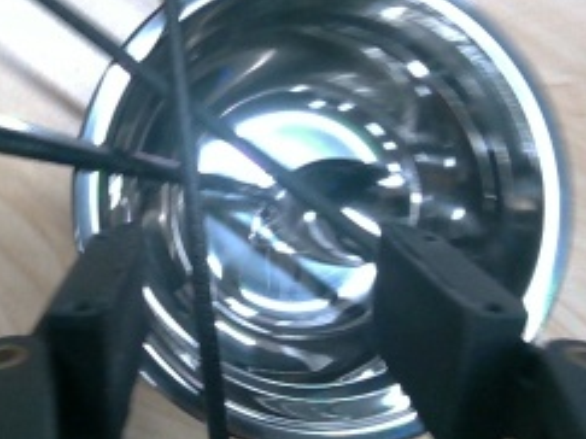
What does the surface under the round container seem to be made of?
It seems to be made of light-coloured wood.
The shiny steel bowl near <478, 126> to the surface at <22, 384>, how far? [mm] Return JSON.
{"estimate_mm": 151}
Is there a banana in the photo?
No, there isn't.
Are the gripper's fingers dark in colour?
Yes, they are.
